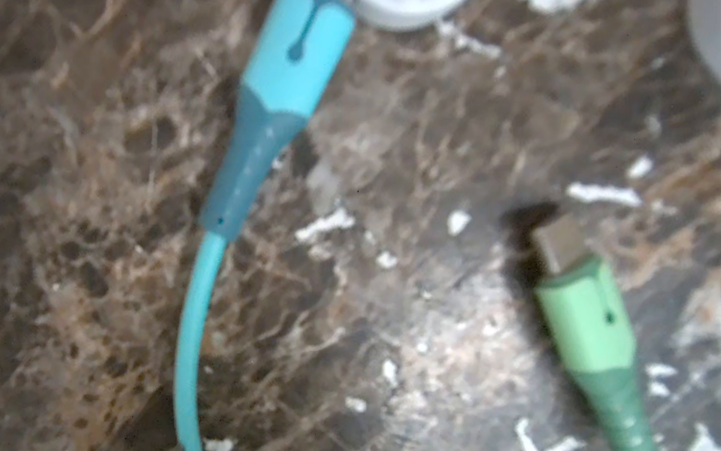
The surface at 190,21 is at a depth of 7.2 cm.
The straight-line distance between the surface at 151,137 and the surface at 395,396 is 5.5 cm.
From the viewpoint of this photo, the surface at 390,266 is 8.3 cm away.
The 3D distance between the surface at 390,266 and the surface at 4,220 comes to 6.1 cm.
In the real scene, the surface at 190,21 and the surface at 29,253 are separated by 4.1 cm, point to point.
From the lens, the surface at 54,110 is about 6.9 cm away.
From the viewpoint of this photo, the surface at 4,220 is 6.8 cm away.
